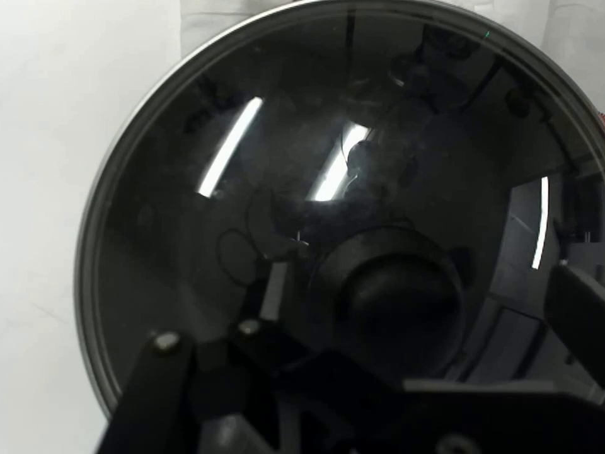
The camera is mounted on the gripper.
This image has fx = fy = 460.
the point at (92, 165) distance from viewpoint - 30.6 centimetres
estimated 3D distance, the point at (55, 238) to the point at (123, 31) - 13.9 centimetres
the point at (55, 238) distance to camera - 31.0 centimetres
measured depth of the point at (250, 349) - 10.8 centimetres
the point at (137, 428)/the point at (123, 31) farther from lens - The point at (123, 31)
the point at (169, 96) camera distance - 20.5 centimetres
